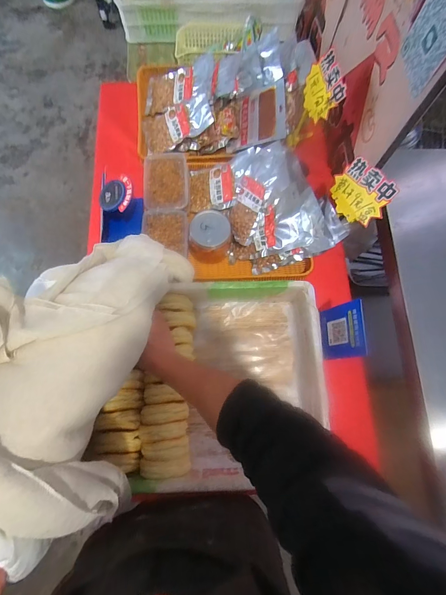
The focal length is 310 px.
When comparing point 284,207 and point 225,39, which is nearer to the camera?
point 284,207

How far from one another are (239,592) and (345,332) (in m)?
0.51

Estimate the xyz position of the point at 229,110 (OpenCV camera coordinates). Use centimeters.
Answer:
(1.7, -52.9, 87.1)

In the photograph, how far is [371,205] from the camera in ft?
2.09

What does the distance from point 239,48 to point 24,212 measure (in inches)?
55.99

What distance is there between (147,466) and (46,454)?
31.7cm

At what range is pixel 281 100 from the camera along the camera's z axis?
0.83 meters

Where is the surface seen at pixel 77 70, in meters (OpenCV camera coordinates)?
(-0.885, -1.379, 1.865)

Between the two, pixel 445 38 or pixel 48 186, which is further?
pixel 48 186

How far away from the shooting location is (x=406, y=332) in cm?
68.9

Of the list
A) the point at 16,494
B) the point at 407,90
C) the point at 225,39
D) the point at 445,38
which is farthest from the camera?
the point at 225,39

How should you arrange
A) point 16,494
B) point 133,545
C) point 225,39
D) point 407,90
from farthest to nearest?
point 225,39 > point 407,90 > point 133,545 > point 16,494

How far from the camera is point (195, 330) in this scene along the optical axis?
74.9cm

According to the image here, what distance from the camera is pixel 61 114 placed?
186.4cm

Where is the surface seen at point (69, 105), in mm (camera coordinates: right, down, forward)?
(-935, -1170, 1871)

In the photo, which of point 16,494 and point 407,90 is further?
point 407,90

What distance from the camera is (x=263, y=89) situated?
2.852ft

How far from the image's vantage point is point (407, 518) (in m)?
0.24

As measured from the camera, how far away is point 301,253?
0.74 metres

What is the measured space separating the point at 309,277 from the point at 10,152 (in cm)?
191.1

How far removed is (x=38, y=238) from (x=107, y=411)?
1484mm

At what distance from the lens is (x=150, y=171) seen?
0.79 metres

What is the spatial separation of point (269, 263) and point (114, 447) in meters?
0.54
